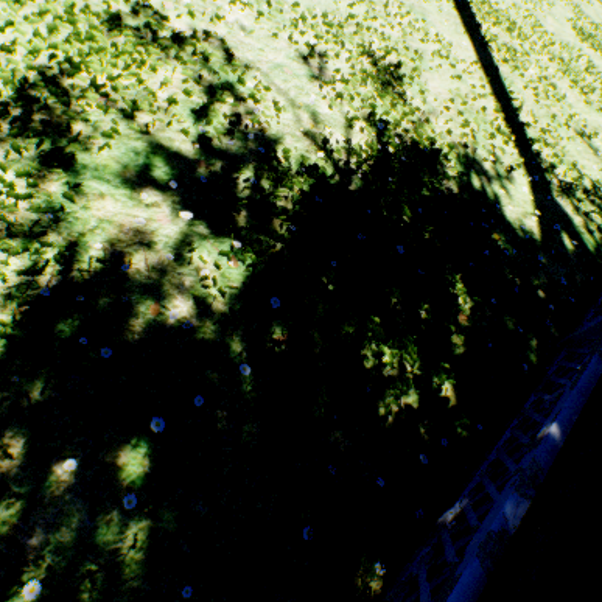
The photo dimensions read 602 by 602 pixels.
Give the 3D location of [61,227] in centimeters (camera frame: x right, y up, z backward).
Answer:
(-170, 54, -358)

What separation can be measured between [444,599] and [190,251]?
2.73 m

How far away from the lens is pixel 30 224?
3.49 meters

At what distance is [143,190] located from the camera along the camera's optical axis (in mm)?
4044

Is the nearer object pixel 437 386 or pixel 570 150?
pixel 437 386

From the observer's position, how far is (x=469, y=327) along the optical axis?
4.96 meters

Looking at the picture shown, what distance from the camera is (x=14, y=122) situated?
3777 millimetres

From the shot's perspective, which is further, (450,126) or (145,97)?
(450,126)

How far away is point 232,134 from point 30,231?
85.2 inches

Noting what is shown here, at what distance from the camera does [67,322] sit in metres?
3.26

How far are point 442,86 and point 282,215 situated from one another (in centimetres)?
481

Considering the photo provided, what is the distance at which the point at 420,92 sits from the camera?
23.4 ft

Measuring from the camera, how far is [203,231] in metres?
4.12

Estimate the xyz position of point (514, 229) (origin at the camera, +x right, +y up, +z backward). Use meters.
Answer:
(2.80, 0.96, -6.36)

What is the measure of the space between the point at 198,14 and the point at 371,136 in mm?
2569

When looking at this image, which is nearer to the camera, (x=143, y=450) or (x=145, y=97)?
(x=143, y=450)

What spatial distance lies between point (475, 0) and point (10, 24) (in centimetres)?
1095

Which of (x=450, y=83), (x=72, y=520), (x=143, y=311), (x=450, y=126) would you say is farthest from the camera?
(x=450, y=83)

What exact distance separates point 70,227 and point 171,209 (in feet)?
2.59

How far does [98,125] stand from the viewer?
13.6ft

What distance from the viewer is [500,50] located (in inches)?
383

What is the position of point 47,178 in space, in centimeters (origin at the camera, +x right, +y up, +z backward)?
(-188, 93, -368)

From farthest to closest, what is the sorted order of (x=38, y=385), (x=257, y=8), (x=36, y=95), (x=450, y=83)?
(x=450, y=83) > (x=257, y=8) > (x=36, y=95) > (x=38, y=385)
